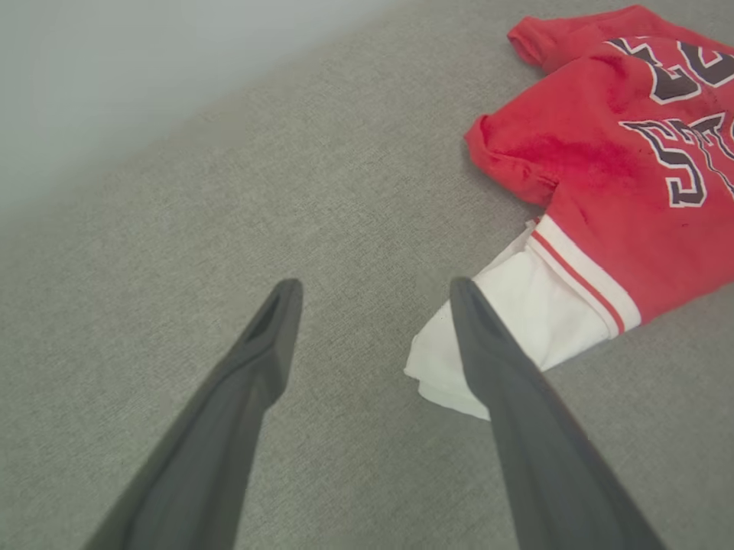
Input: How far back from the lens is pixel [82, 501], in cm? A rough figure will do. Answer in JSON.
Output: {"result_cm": 21}
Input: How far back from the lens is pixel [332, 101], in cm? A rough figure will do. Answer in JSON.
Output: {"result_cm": 30}
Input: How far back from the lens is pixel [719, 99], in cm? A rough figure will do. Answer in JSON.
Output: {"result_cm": 22}
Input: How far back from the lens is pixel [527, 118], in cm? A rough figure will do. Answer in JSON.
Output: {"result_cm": 23}
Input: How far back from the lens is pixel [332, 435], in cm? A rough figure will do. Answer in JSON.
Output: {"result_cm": 20}
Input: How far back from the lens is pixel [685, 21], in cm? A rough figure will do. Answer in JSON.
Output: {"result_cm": 30}
